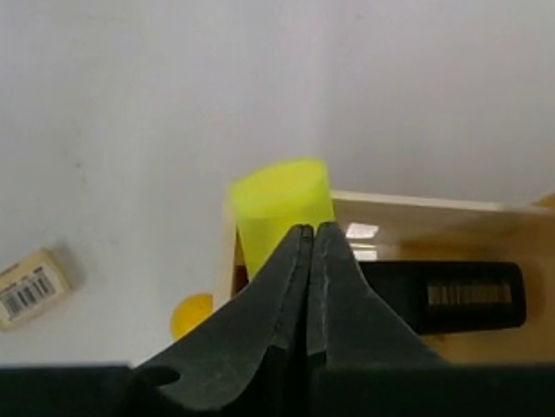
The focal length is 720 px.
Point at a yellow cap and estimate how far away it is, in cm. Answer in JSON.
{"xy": [285, 195], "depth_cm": 17.9}
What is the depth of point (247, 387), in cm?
6.9
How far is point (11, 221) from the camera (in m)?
0.320
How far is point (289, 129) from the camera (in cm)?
36.2
